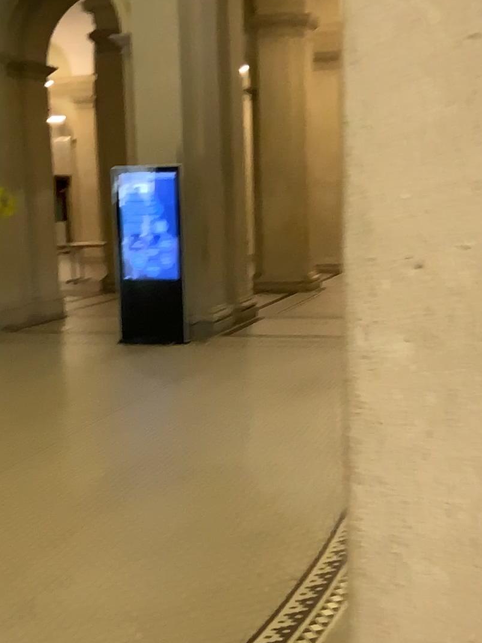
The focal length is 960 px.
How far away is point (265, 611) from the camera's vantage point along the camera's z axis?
3268 mm

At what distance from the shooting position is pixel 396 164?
1120mm

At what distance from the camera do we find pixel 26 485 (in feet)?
15.4

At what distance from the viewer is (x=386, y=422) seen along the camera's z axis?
1176mm

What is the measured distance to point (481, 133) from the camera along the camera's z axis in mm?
1035

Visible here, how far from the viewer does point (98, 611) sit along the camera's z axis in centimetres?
329

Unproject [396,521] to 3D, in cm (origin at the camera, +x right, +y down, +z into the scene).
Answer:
(19, 25, 118)

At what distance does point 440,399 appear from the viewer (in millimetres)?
1109

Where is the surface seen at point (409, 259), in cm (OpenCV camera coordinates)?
(20, -7, 112)

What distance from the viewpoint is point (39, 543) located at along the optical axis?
3.95 m

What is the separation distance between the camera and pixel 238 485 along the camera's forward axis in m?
4.69
